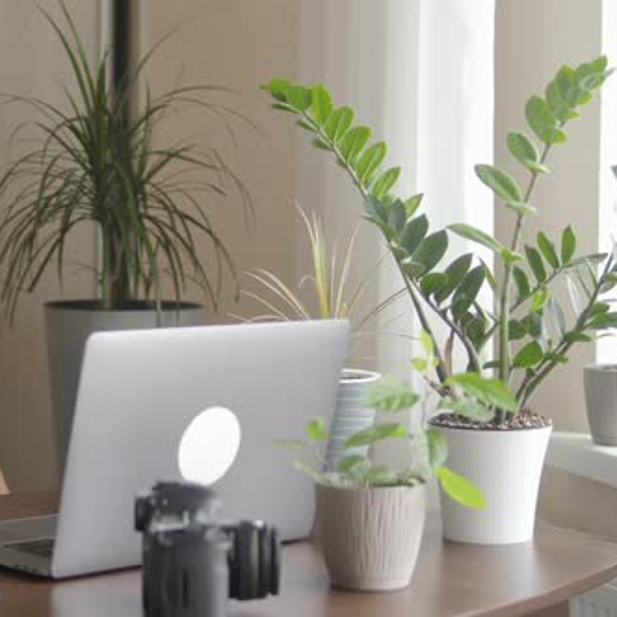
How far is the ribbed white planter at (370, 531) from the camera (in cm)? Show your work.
Edges: (314, 529), (424, 529)
True size ≈ 11.9 cm
Size in the image = 424 - 314 = 110 px
Focal length ≈ 1550 px
Distance = focal length × true size / size in the image = 1550 × 11.9 / 110 = 167.7 cm
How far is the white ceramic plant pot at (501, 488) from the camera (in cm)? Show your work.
Edges: (496, 429), (496, 545)
True size ≈ 14.5 cm
Size in the image = 545 - 429 = 116 px
Distance = focal length × true size / size in the image = 1550 × 14.5 / 116 = 193.8 cm
